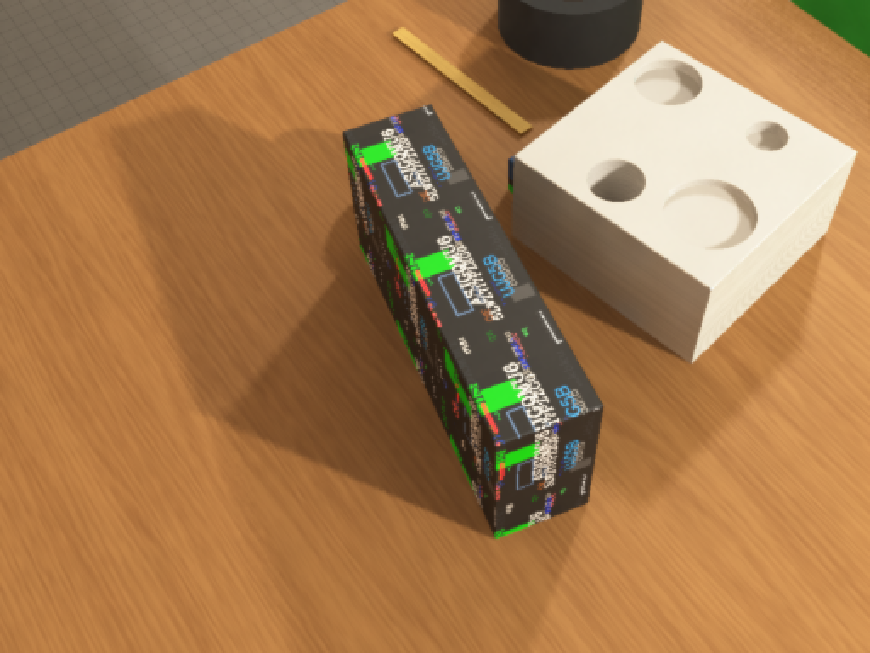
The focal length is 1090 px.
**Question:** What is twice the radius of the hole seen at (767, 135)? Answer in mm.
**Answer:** 24

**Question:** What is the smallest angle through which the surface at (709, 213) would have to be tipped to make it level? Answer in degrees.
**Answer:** 0

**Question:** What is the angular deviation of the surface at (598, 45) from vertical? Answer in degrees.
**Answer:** 0

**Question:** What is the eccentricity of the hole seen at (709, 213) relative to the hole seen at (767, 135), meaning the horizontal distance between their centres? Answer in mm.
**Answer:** 70

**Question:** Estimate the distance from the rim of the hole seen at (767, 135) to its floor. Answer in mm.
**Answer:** 9

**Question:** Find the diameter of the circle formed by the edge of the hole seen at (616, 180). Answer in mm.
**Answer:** 33

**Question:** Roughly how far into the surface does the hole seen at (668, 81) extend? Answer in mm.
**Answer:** 8

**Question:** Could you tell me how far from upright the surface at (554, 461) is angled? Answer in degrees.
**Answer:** 0

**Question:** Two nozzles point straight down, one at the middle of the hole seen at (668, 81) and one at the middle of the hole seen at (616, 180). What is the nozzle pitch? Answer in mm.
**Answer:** 88

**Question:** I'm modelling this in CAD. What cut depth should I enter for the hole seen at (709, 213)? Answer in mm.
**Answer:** 6

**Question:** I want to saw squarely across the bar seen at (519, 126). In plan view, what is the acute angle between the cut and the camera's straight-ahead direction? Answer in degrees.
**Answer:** 50

